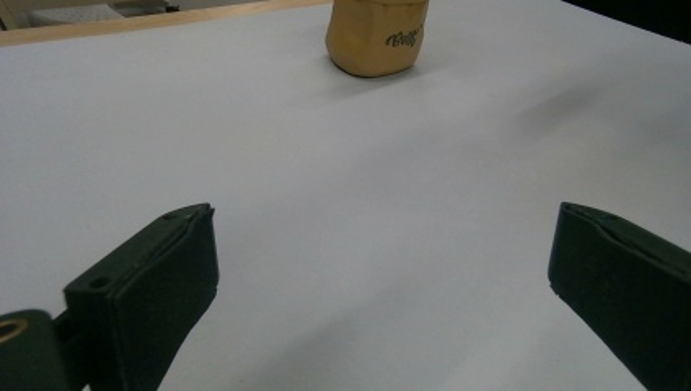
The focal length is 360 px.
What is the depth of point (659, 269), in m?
0.065
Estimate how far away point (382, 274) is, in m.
0.167
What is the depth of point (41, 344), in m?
0.051
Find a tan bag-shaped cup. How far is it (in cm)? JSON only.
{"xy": [375, 33], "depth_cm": 27.5}
